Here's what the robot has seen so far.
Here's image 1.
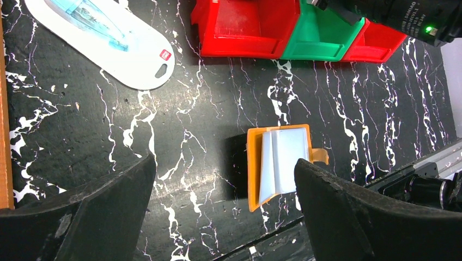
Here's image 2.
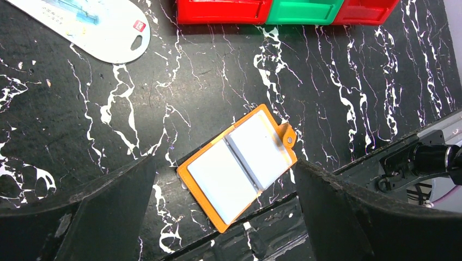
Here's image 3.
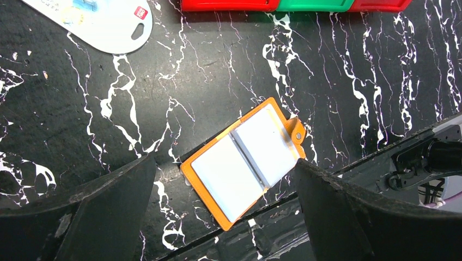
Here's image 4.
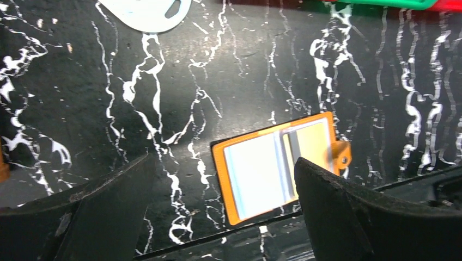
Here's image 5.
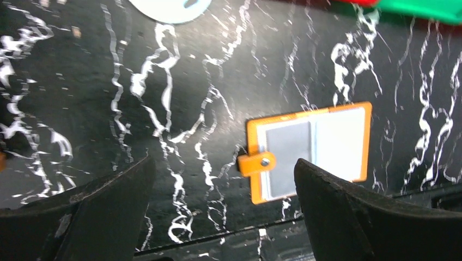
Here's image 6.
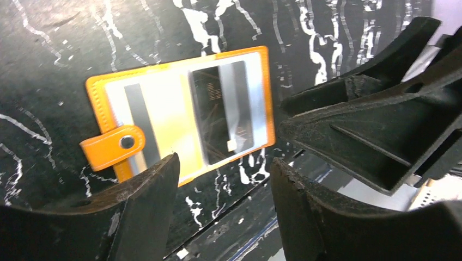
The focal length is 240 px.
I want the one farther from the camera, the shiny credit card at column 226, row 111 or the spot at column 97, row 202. The shiny credit card at column 226, row 111 is more distant.
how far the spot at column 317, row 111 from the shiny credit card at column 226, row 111 Straight line: 87 millimeters.
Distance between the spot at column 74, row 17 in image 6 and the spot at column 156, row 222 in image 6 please ~131 millimeters
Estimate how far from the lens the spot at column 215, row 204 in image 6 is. Close to 244 millimeters.
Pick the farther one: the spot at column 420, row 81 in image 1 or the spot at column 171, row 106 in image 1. The more distant is the spot at column 420, row 81 in image 1.
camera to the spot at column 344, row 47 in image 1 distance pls 367 millimeters, roughly.
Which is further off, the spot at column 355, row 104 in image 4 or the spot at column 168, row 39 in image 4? The more distant is the spot at column 355, row 104 in image 4.
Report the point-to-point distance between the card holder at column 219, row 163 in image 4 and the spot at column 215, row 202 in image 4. 51 millimeters
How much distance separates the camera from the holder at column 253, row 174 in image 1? It's roughly 295 millimeters from the lens.
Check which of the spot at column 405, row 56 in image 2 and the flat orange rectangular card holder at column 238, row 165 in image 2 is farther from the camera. I think the spot at column 405, row 56 in image 2.
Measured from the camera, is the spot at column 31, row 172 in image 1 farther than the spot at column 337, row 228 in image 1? yes
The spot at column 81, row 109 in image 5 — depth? I'd estimate 212 millimeters.
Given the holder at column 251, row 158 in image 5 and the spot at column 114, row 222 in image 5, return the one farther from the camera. It's the holder at column 251, row 158 in image 5.
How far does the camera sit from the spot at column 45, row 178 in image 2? Approximately 243 millimeters.
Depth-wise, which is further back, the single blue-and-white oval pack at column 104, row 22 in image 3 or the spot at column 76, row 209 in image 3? The single blue-and-white oval pack at column 104, row 22 in image 3 is further away.
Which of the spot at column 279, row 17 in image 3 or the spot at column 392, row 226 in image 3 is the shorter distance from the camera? Closer: the spot at column 392, row 226 in image 3
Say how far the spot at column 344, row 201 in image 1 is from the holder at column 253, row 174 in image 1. Around 210 millimeters.
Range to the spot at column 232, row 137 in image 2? The depth is 314 millimeters.
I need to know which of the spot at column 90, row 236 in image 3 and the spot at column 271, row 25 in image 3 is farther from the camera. Farther: the spot at column 271, row 25 in image 3
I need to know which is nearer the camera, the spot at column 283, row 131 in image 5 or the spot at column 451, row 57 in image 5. Going with the spot at column 283, row 131 in image 5.
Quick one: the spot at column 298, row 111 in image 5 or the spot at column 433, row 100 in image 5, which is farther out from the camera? The spot at column 433, row 100 in image 5 is more distant.
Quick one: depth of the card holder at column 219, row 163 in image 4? Approximately 267 millimeters.
